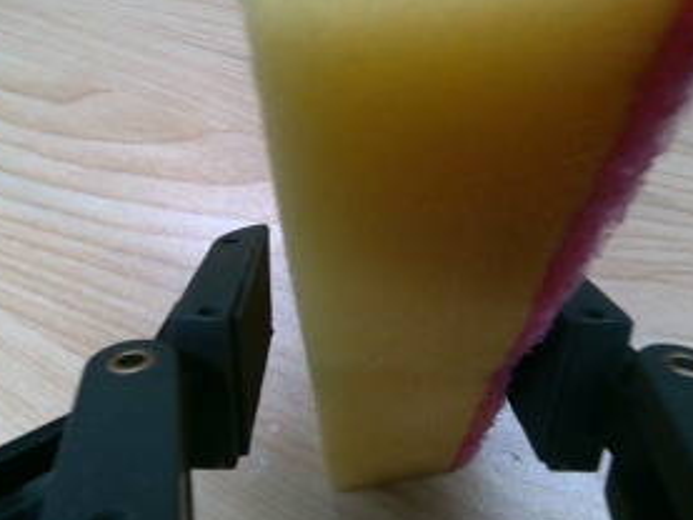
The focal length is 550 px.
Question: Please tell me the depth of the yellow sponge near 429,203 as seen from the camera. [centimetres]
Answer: 4.1 cm

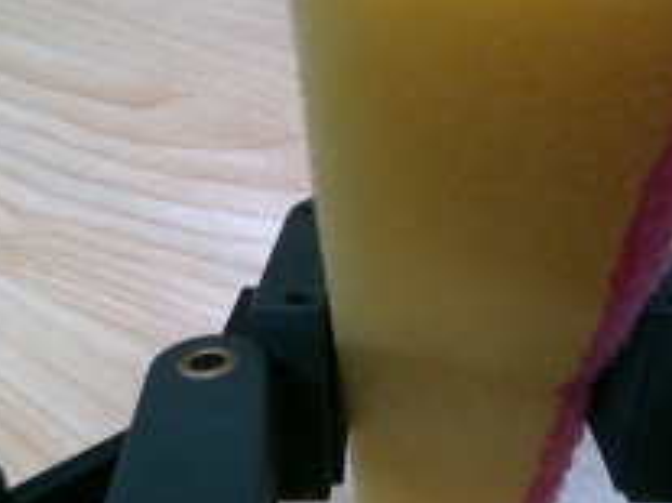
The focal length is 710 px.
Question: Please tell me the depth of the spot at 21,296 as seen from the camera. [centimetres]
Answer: 20.4 cm

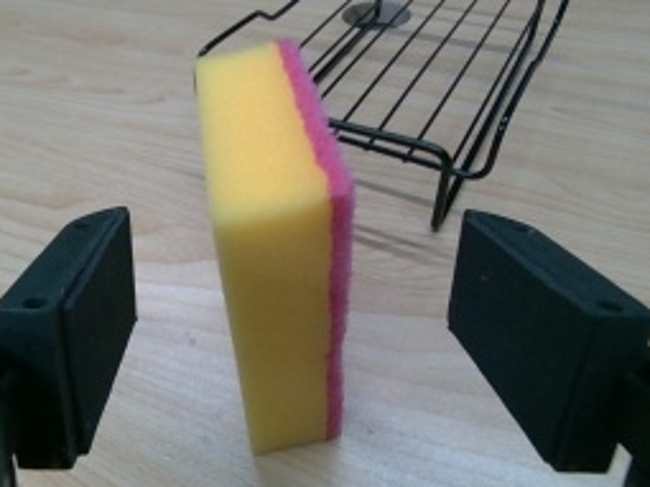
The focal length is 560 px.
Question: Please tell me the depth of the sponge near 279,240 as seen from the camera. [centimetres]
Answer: 11.4 cm

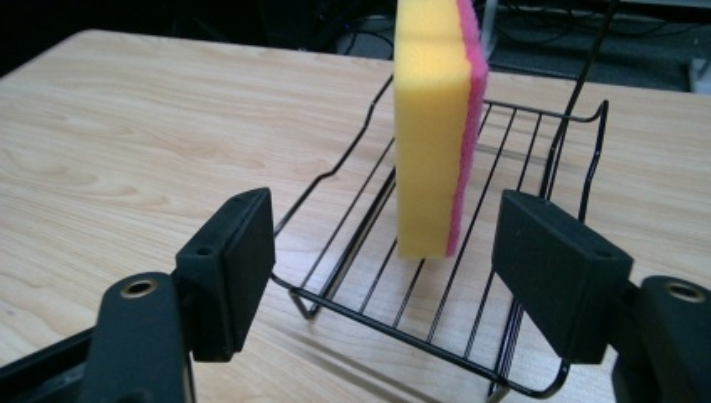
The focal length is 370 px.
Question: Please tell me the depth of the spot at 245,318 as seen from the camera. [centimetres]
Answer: 8.1 cm

